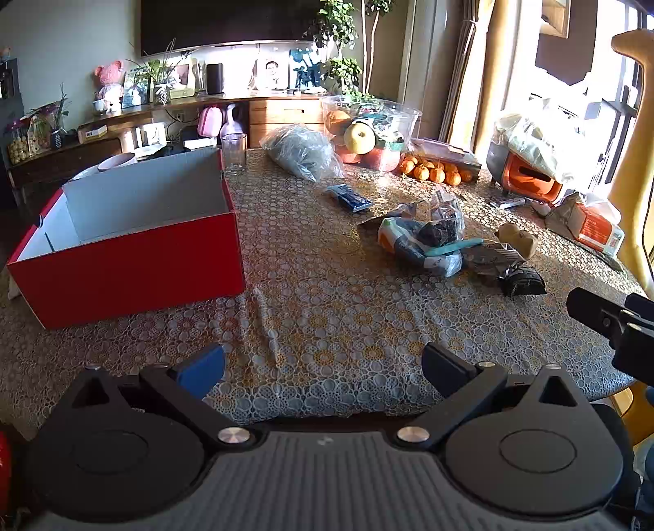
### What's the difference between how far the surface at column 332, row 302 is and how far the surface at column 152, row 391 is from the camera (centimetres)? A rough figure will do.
27 cm

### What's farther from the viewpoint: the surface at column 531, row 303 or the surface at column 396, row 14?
the surface at column 396, row 14

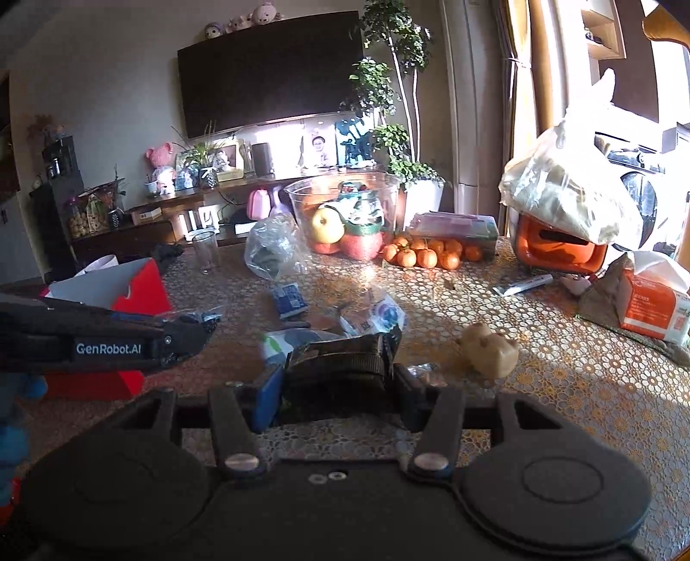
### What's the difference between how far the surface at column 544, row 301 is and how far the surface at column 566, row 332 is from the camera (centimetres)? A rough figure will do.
7 cm

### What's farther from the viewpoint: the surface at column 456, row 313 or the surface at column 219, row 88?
the surface at column 219, row 88

